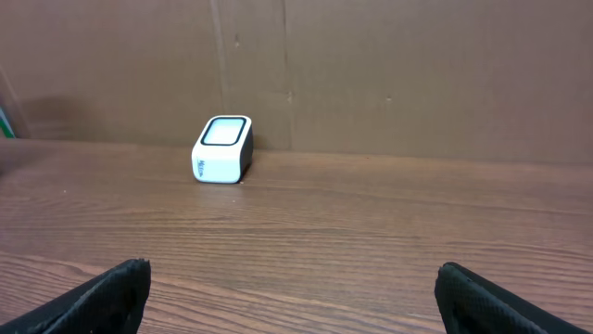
**Check whether the scanner at (222, 147) sits less than 20 cm away from the jaw tips. (Y/N)**
N

